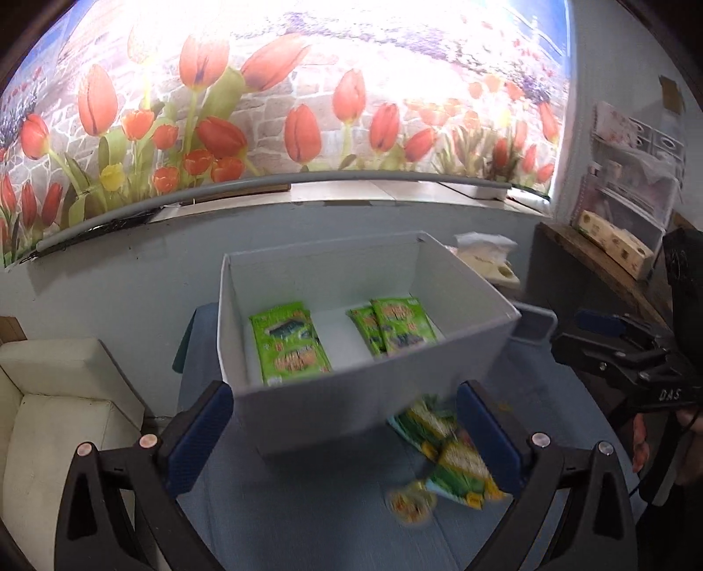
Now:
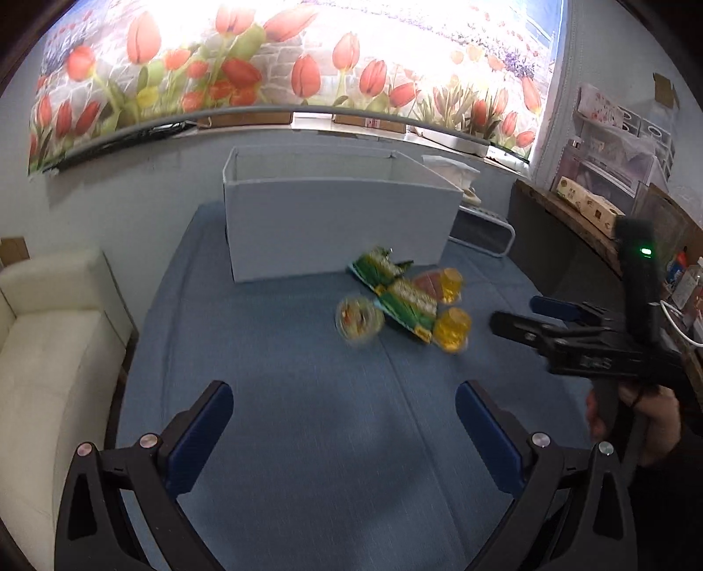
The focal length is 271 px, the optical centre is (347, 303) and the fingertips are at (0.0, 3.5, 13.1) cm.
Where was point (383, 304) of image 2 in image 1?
[435, 482]
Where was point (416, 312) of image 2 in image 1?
[469, 479]
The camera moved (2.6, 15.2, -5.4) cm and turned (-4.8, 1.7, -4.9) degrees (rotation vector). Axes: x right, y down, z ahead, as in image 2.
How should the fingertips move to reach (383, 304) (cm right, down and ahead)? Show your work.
Same point in image 1: (435, 482)
Lens distortion: too large to triangulate
Depth ≈ 26.9 cm
Right of the camera = (x - centre x) · depth / focal length = (383 - 347) · 26.9 / 271 = 3.6 cm
Down from the camera = (y - centre y) · depth / focal length = (304 - 303) · 26.9 / 271 = 0.1 cm
From the fingertips = (right, down, depth) - fingertips = (3.6, 0.1, 26.9) - (0.0, 3.5, 13.1) = (3.6, -3.4, 13.8) cm
Between the fingers? no
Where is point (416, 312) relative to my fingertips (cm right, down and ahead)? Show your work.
Same point in image 1: (469, 479)
Lens distortion: too large to triangulate
Depth ≈ 27.2 cm
Right of the camera ≈ 7.2 cm
Down from the camera ≈ 0.9 cm
From the fingertips = (right, down, depth) - fingertips = (7.2, 0.9, 27.2) - (0.0, 3.5, 13.1) = (7.2, -2.6, 14.1) cm
Between the fingers? no
